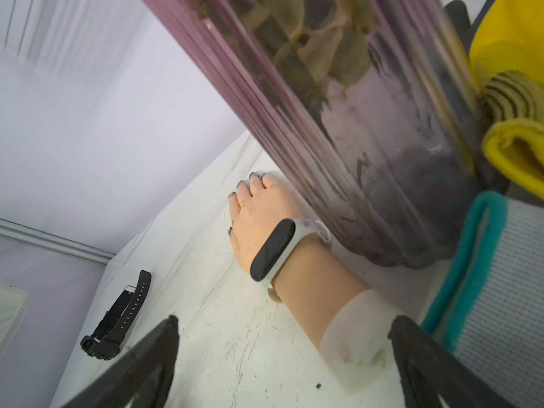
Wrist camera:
Measured from the camera, the spot at x=245, y=389 is 19.1 centimetres away.
The vector from the spot at x=245, y=389 to the spot at x=116, y=290 has a length of 49.8 centimetres.
The spot at x=116, y=290 sits 55.2 centimetres from the camera.
By my estimate, the spot at x=451, y=374 is 6.3 centimetres from the camera.
Taking depth into account, the spot at x=451, y=374 and the spot at x=398, y=100 are 7.9 centimetres apart.
